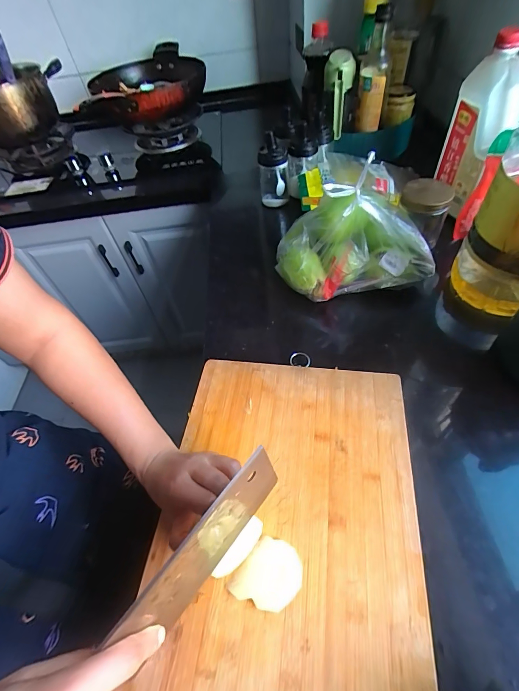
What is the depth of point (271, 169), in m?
0.69
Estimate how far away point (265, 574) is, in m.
0.33
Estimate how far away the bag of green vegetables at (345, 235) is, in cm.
53.2
